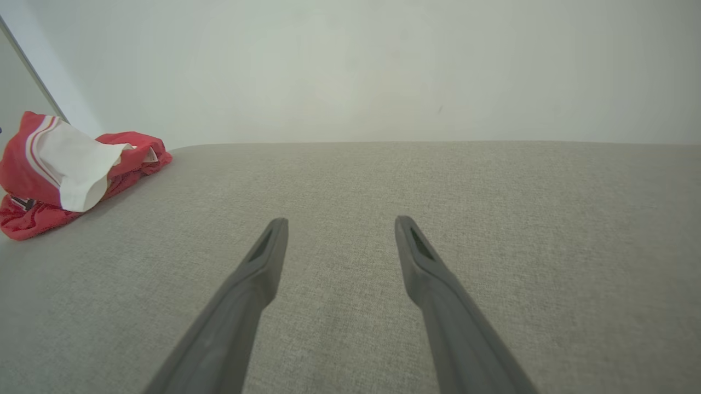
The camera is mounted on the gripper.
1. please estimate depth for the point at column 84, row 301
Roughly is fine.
208 mm
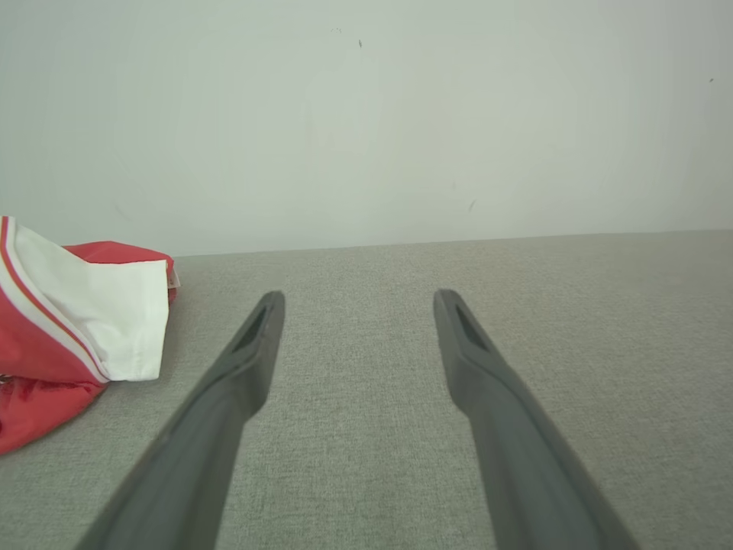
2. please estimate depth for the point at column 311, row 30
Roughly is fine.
542 mm
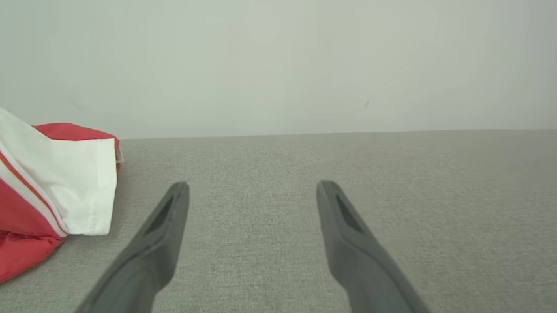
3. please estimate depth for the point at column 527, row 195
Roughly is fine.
337 mm
